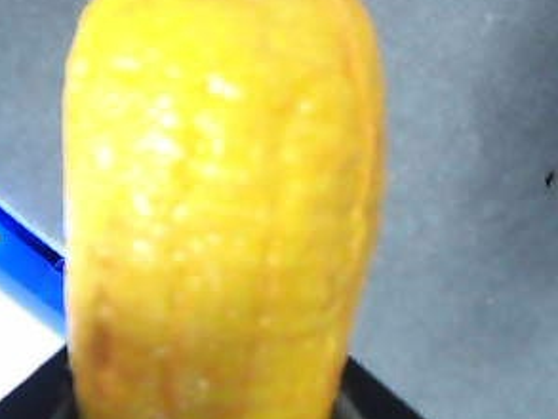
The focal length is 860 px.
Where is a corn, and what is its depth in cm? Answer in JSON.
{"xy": [221, 277], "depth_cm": 9.4}
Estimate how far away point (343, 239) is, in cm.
9.8
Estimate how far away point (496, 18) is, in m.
0.318
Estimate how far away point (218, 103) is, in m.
0.090
